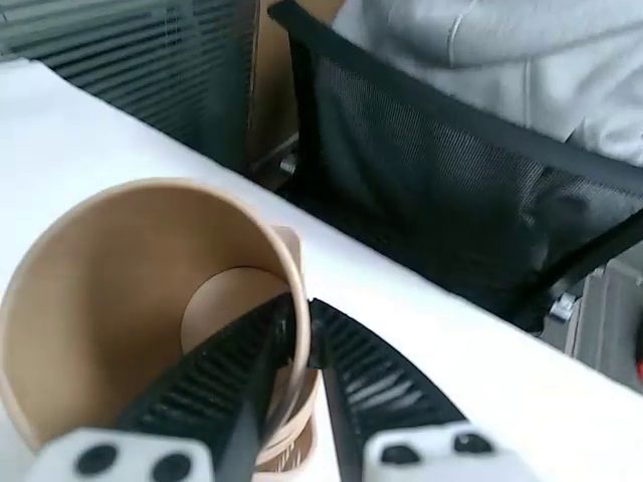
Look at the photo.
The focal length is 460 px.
Q: Estimate the depth separation of the point at x=361, y=129 relative to the point at x=523, y=146.
A: That's about 104 mm.
Q: the camera and the point at x=439, y=364 less than 270 mm apart? True or false?
A: false
Q: need distance the point at x=33, y=76 to the point at x=439, y=364
A: That's roughly 623 mm.
